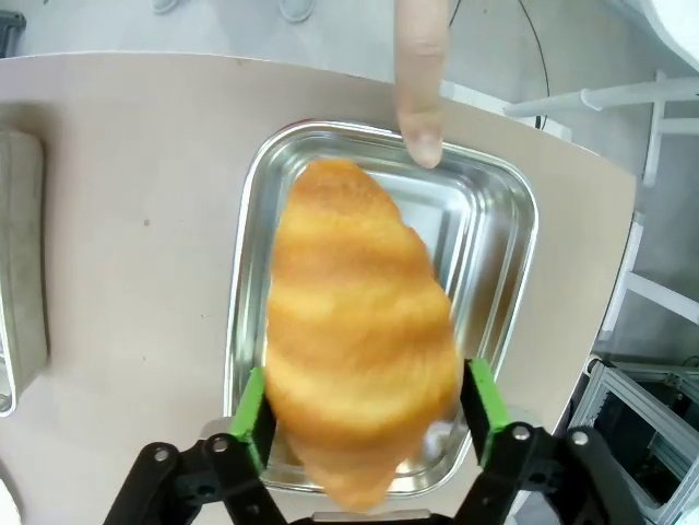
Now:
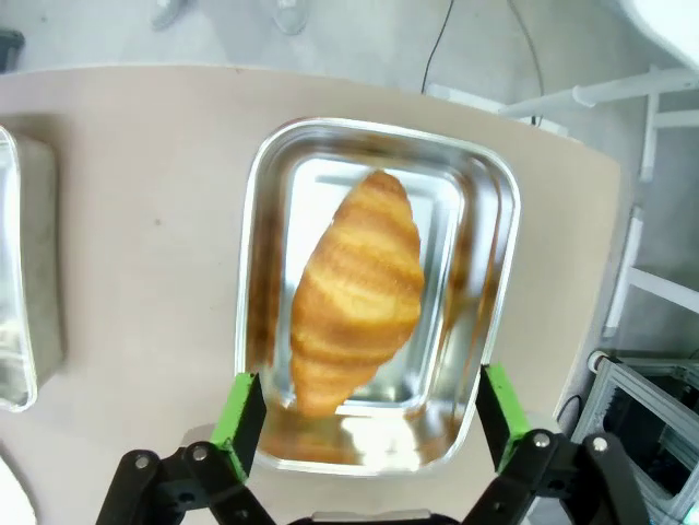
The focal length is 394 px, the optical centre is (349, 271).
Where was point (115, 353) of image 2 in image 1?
[102, 356]
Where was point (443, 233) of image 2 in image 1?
[453, 242]
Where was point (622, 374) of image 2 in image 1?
[614, 379]
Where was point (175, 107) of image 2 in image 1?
[169, 100]
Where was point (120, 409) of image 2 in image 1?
[108, 413]
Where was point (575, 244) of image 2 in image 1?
[584, 259]
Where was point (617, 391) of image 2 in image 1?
[609, 395]
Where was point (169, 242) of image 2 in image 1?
[160, 243]
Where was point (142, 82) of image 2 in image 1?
[135, 72]
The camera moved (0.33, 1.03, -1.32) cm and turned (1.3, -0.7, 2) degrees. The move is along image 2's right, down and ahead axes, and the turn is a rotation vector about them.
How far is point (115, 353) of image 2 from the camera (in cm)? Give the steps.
Same point in image 1: (102, 356)
Lens distortion: too large to triangulate
Depth by eye ≈ 23.7 cm
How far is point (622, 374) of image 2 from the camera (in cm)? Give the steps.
Same point in image 1: (614, 379)
Lens distortion: too large to triangulate
Depth by eye ≈ 110.3 cm
